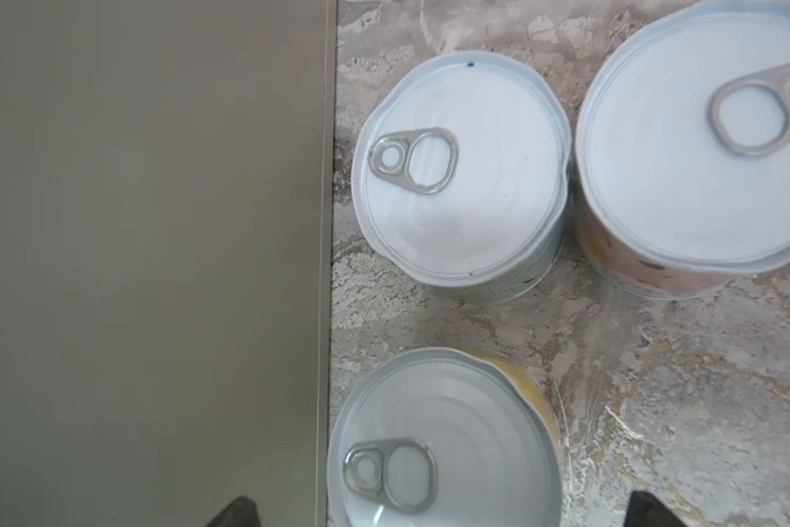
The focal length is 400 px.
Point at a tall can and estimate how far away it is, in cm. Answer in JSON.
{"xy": [735, 129], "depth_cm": 11.1}
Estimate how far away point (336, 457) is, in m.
0.134
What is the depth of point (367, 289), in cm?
20.5
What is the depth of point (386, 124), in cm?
14.4
